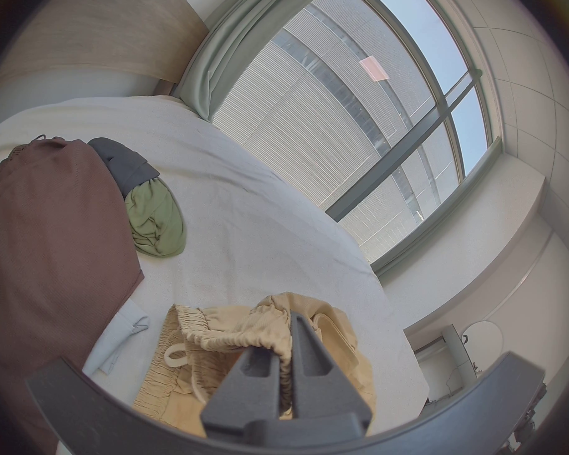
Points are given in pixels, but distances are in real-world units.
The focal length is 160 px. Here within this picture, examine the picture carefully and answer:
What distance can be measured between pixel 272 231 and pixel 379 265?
182.1 cm

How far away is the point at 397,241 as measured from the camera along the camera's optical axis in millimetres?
1767

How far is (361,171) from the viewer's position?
4.467ft

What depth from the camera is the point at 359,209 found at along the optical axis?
146.9 cm

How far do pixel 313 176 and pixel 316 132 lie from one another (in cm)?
35.6

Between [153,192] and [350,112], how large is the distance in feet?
4.53

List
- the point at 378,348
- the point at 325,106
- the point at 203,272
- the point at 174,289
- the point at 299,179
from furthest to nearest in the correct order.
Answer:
the point at 299,179, the point at 325,106, the point at 378,348, the point at 203,272, the point at 174,289

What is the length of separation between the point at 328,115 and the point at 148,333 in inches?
55.79

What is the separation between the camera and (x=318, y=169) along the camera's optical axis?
130.8cm

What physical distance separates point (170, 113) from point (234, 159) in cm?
36.8

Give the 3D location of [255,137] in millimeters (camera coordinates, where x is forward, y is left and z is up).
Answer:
(1103, 213, 672)

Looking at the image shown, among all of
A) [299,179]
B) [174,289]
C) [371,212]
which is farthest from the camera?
[371,212]

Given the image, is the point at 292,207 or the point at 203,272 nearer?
the point at 203,272

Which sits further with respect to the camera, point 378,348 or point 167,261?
point 378,348

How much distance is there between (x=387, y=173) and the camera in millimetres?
1238

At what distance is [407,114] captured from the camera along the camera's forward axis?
41.43 inches

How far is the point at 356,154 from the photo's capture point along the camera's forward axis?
49.81 inches

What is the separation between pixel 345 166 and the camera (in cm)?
132.0

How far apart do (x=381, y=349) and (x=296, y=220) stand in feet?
2.04

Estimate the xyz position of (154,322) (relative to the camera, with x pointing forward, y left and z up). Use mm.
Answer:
(143, 156, -114)

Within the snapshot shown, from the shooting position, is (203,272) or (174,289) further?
(203,272)

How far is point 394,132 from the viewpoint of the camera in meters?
1.16

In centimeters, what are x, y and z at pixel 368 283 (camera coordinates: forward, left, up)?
(87.6, -50.2, -33.6)
